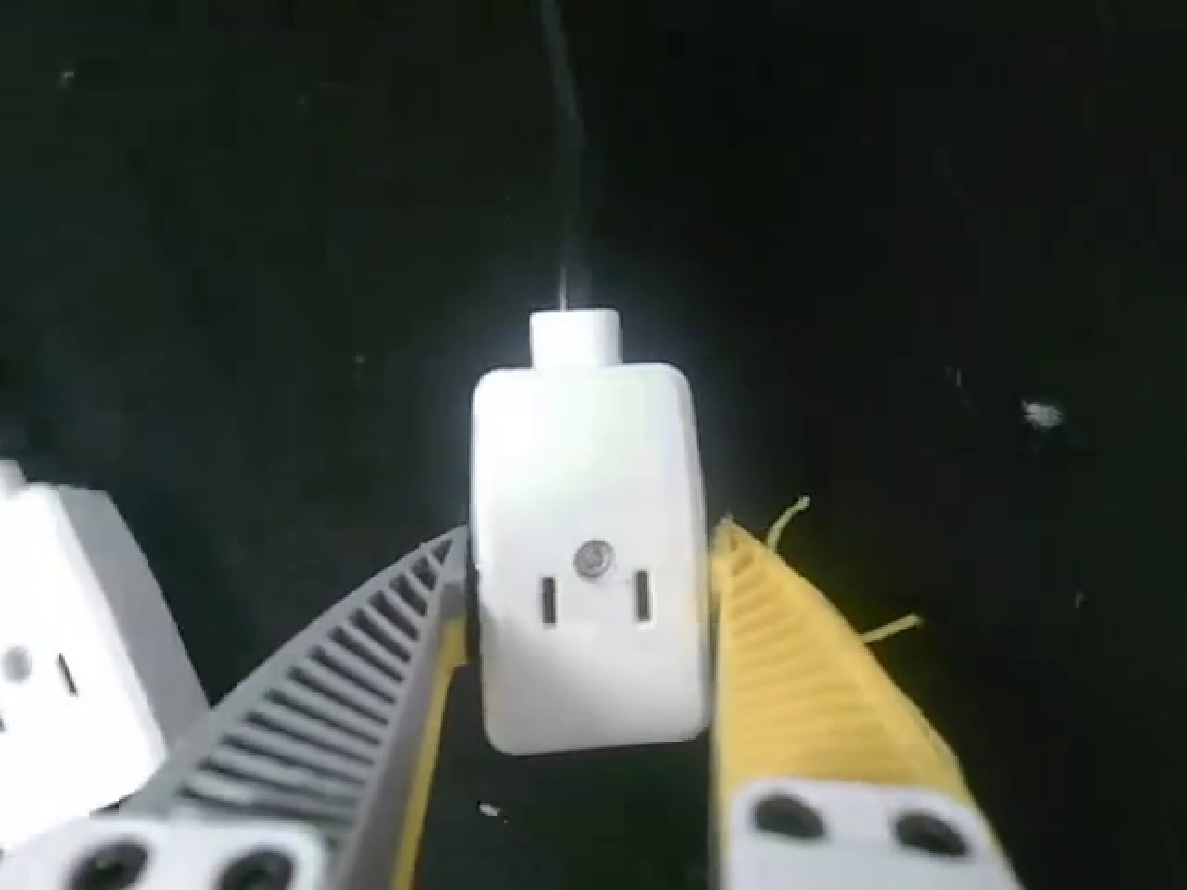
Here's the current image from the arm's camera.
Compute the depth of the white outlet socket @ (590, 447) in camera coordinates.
11.9 cm
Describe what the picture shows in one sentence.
A gripper with one grey and one yellow ribbed finger is positioned around a white electrical outlet piece with two slots, with a similar white piece partly visible at the left, all against a dark surface.
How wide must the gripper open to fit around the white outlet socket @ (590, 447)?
3.2 cm
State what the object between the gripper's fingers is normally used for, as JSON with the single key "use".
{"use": "supplying electrical power to a device plugged into it"}
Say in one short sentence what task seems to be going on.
The gripper seems to be grasping a white power outlet piece.
